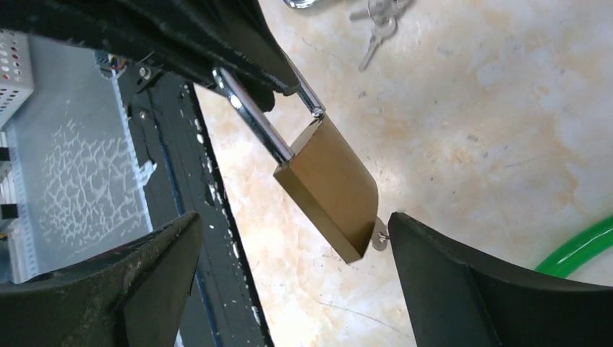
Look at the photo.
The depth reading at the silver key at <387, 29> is 22.9 centimetres.
